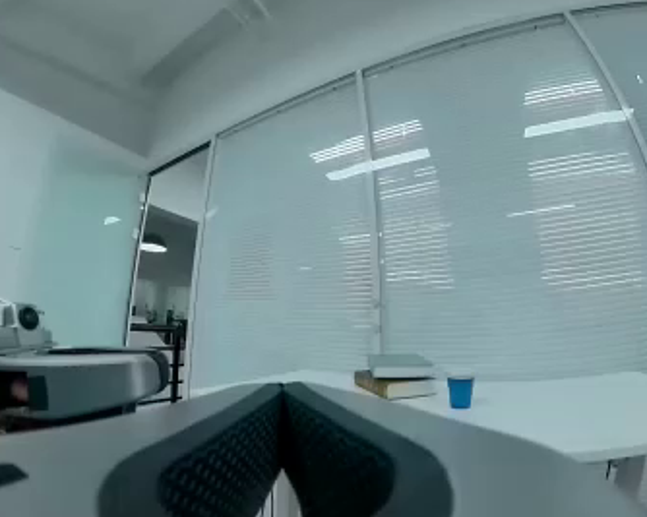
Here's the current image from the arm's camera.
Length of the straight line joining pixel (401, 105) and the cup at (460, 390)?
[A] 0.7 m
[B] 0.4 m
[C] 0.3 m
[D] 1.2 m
D
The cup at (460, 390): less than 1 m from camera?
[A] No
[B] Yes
B
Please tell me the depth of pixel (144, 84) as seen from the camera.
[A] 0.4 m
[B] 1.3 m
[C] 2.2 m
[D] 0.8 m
C
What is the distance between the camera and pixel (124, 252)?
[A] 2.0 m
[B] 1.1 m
A
